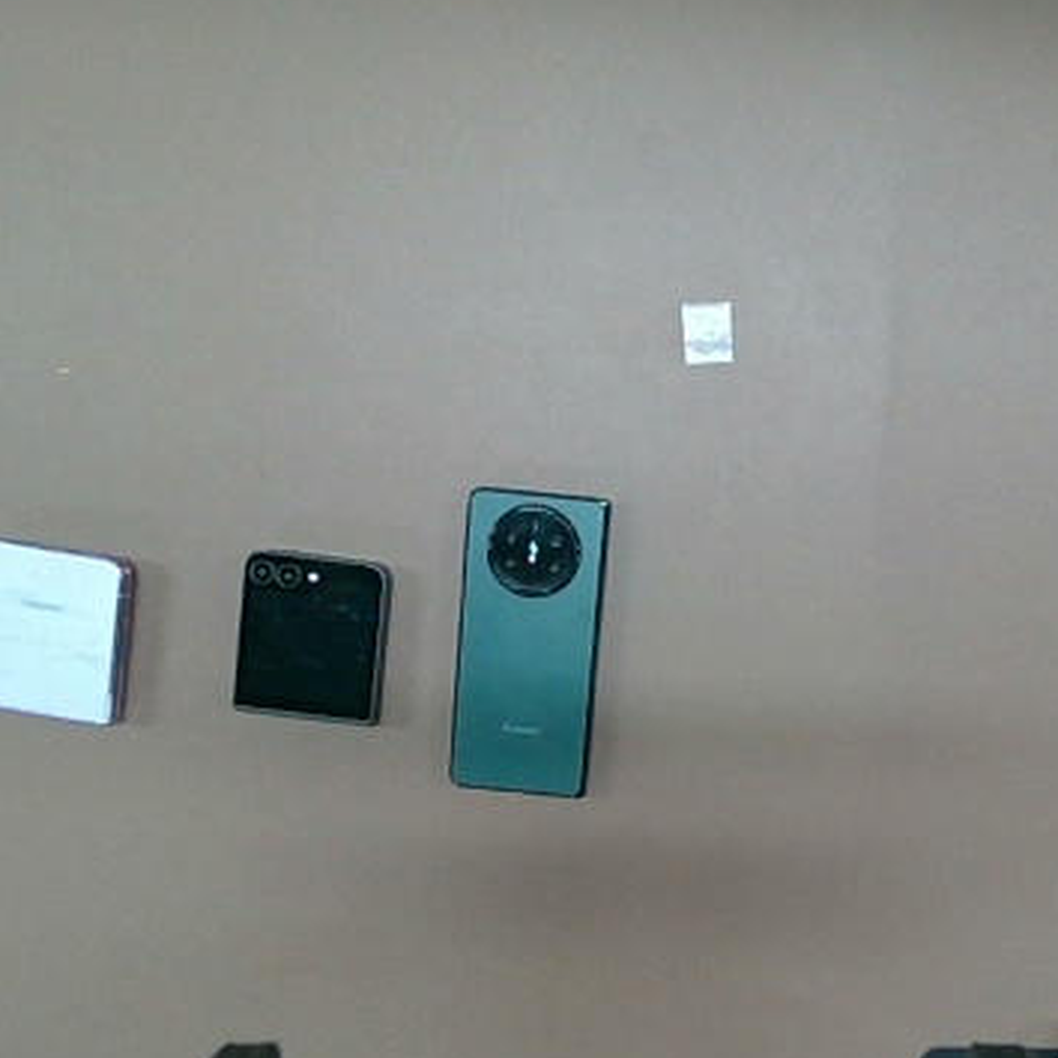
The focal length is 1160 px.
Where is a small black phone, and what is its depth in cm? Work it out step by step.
Pixel: (315, 614)
Endpoints: (304, 716), (320, 558)
Span in pixels = sqrt((320 - 304)**2 + (716 - 558)**2) = 159 px
Actual span ~ 8.2 cm
Distance from the camera = focal length * actual span / span in pixels = 1160 * 8.2 / 159 = 59.8 cm
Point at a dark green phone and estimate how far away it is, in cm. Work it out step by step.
Pixel: (533, 545)
Endpoints: (515, 789), (540, 494)
Span in pixels = sqrt((540 - 515)**2 + (789 - 494)**2) = 296 px
Actual span ~ 15.2 cm
Distance from the camera = focal length * actual span / span in pixels = 1160 * 15.2 / 296 = 59.6 cm
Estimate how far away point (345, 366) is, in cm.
58.1
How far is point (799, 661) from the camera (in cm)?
60.6
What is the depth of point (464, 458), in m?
0.59
